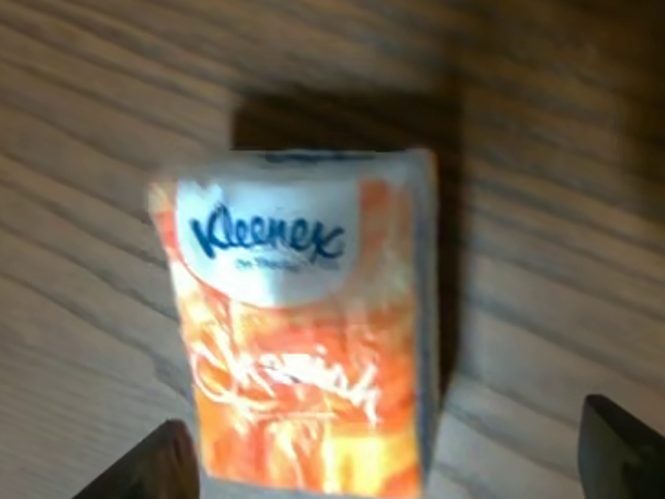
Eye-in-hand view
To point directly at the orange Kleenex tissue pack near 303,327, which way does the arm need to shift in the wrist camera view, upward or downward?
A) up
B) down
A) up
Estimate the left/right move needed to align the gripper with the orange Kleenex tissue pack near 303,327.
Left 12 mm.
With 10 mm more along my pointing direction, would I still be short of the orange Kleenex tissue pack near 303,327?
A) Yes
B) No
A) Yes
